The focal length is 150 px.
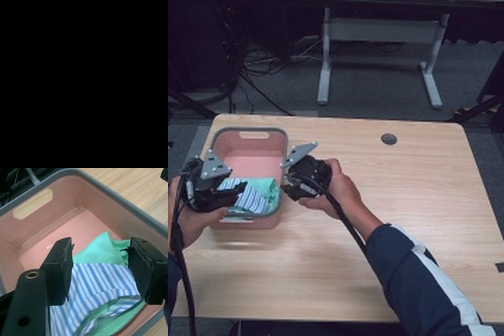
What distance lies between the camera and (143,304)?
0.20 metres

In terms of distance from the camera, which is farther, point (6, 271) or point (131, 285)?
point (6, 271)

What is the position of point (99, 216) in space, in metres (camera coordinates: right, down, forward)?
(0.030, -0.070, 0.297)

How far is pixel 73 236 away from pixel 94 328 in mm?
168

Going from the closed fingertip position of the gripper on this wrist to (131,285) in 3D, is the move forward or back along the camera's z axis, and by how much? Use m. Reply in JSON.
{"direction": "forward", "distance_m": 0.092}

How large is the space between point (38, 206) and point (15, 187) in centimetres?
166.2

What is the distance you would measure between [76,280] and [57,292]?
0.469 ft

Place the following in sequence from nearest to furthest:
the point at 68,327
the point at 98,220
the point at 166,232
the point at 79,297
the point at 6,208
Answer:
the point at 166,232, the point at 68,327, the point at 79,297, the point at 6,208, the point at 98,220

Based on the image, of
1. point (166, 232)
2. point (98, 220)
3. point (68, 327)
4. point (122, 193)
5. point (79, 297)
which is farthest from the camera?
point (122, 193)

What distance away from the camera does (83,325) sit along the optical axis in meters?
0.19

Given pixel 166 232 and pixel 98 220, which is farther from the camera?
pixel 98 220

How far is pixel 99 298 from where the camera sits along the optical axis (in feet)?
0.64

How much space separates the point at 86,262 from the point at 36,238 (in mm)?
139

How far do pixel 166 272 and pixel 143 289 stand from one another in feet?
0.06

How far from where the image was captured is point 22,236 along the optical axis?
0.31 m

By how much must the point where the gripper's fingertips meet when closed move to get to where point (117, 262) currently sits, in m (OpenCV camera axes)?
(0.035, 0.010, 0.116)

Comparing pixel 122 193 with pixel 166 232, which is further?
pixel 122 193

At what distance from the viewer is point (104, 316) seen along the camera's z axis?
194 millimetres

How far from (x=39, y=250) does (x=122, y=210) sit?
7.05 inches

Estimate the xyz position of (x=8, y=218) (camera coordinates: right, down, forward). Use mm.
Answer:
(-133, -60, 271)

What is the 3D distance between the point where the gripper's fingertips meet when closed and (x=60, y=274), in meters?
0.04

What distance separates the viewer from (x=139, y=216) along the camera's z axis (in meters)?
0.19

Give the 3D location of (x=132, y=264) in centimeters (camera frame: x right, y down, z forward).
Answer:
(3.4, 0.9, 10.5)

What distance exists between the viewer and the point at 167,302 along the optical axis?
0.245ft

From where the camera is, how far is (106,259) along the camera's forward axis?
23.0cm

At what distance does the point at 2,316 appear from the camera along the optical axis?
0.06 meters

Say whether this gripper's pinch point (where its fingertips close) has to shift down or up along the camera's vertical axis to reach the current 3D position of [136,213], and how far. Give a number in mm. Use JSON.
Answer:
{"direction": "up", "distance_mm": 55}
